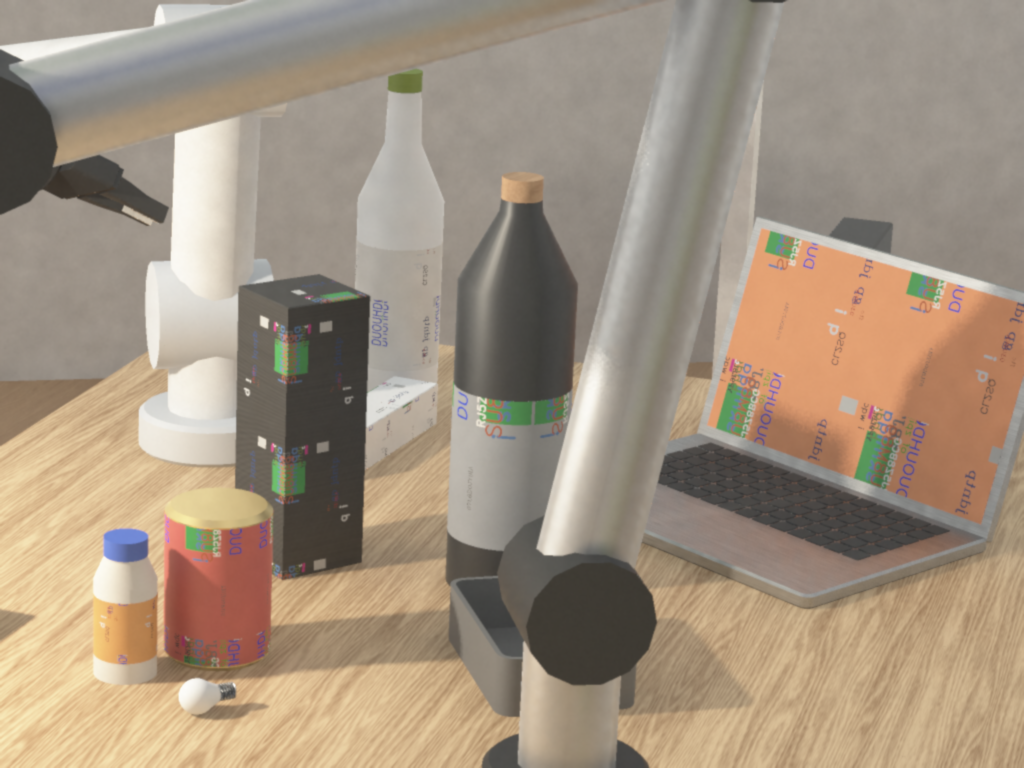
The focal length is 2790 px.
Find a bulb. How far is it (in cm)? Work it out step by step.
Location: (204, 695)
Opposite edges: (179, 696), (235, 696)
Size in the image = 235 - 179 = 56 px
Physical size: about 3.9 cm
Depth = focal length * physical size / size in the image = 2790 * 3.9 / 56 = 194.3 cm
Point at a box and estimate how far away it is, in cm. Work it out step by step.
Location: (304, 416)
Opposite edges: (298, 576), (304, 276)
Size in the image = sqrt((304 - 298)^2 + (576 - 276)^2) = 300 px
Physical size: about 22.4 cm
Depth = focal length * physical size / size in the image = 2790 * 22.4 / 300 = 208.3 cm
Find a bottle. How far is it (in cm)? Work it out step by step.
Location: (401, 245)
Opposite edges: (357, 229), (442, 232)
Size in the image = sqrt((442 - 357)^2 + (232 - 229)^2) = 85 px
Physical size: about 7.4 cm
Depth = focal length * physical size / size in the image = 2790 * 7.4 / 85 = 242.9 cm
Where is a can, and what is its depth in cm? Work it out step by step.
Location: (217, 578)
Opposite edges: (217, 670), (218, 488)
Size in the image = sqrt((218 - 217)^2 + (670 - 488)^2) = 182 px
Physical size: about 12.5 cm
Depth = focal length * physical size / size in the image = 2790 * 12.5 / 182 = 191.6 cm
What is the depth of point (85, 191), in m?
2.58
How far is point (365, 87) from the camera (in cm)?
492.9
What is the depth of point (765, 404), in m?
2.37
